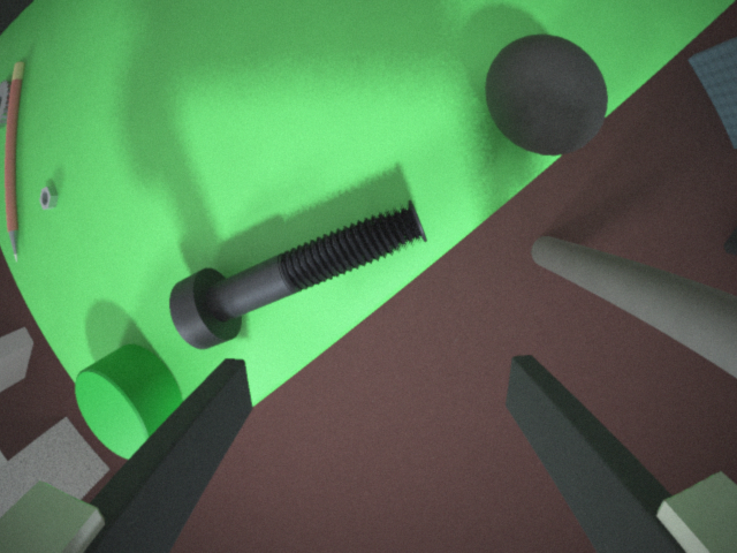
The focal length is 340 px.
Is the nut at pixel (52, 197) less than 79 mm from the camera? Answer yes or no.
no
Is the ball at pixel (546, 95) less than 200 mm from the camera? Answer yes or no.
yes
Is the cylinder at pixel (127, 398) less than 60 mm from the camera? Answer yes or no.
no
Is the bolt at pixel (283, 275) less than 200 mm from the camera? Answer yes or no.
yes
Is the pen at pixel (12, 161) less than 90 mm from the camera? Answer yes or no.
no
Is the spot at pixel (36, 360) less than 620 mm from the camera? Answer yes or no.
no
